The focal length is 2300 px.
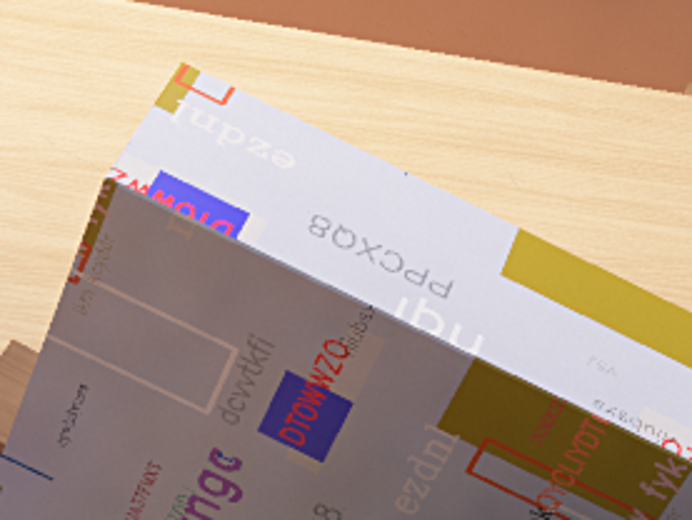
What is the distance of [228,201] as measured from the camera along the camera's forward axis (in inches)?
23.31

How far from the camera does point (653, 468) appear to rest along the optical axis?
0.587m

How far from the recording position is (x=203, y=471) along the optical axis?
63.6 centimetres

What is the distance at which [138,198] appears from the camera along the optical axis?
1.915ft

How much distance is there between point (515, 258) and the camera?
2.016 feet

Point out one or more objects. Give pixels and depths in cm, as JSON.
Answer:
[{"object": "box", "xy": [301, 473], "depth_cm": 62.5}]
